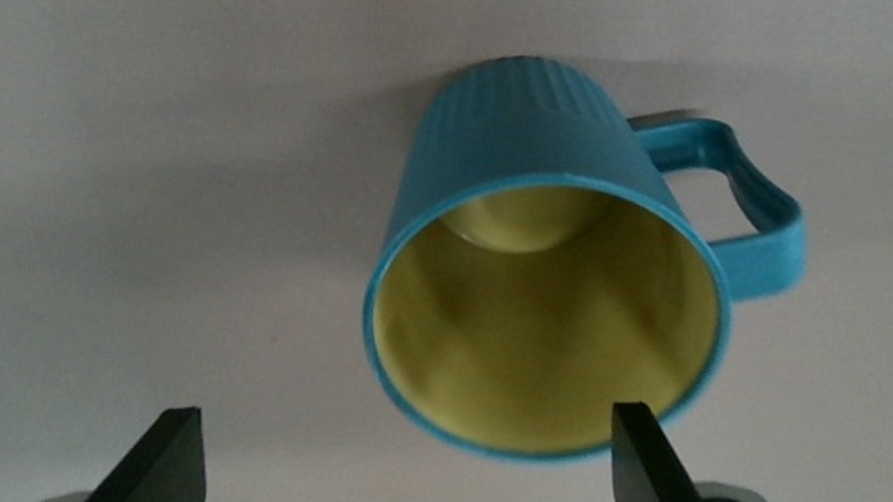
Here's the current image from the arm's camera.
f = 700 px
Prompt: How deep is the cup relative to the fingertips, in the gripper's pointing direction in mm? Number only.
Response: 68

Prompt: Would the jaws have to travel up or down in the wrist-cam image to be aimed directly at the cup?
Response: up

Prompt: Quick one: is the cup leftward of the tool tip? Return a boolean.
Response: false

